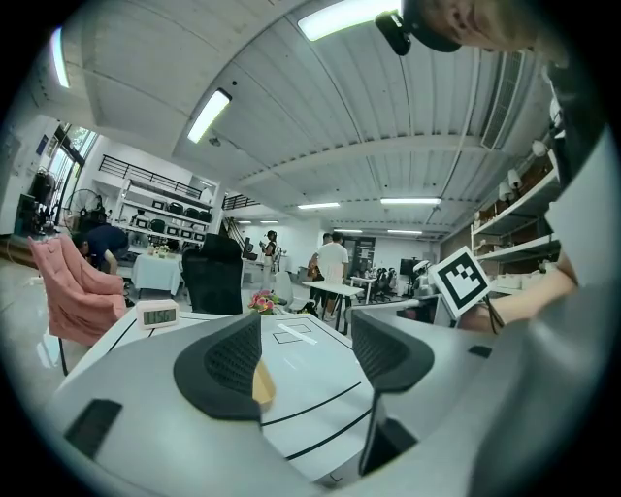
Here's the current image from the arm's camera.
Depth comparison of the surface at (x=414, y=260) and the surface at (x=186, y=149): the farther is the surface at (x=414, y=260).
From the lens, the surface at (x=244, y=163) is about 2.80 m away.
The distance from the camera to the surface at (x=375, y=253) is 4.95 m.
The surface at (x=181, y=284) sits 2.15 m from the camera.
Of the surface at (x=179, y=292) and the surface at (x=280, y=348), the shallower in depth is the surface at (x=280, y=348).
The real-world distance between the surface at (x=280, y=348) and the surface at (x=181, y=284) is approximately 2.89 m.
